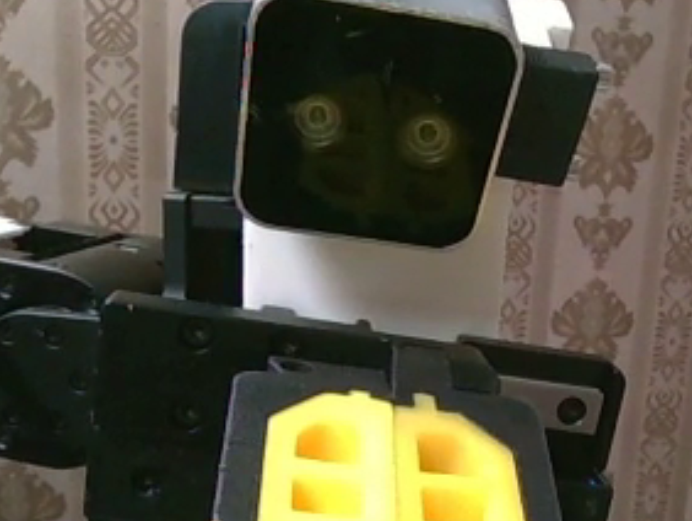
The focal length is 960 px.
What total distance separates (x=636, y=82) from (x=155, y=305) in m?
0.605

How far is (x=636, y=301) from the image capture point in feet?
2.410

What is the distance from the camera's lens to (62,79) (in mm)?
636

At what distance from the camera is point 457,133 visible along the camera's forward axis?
160mm

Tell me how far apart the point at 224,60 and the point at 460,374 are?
12.1 centimetres

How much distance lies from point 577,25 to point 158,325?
0.584 m

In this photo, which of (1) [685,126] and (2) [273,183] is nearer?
(2) [273,183]

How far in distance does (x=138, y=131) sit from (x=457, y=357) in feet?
1.682

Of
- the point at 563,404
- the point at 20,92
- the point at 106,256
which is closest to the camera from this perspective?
the point at 563,404

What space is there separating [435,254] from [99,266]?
0.137 meters

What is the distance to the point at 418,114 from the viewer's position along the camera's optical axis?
15.8 centimetres

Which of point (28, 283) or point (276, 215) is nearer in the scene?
point (276, 215)

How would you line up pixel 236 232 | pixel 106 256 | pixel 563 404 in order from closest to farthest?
pixel 563 404
pixel 236 232
pixel 106 256

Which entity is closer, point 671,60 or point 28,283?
point 28,283

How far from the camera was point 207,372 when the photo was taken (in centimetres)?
17.2

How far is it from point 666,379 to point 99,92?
1.558ft

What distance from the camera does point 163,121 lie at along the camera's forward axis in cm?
65.1

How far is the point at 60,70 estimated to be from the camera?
63.5 centimetres

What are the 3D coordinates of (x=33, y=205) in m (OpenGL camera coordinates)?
(-0.201, 0.034, -0.645)

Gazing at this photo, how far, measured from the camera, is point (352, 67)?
15.4cm

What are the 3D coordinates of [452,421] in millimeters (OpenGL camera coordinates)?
(17, -26, -151)

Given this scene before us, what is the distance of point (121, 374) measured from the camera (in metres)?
0.172

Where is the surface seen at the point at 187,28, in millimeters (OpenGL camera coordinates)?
(-40, 59, -256)
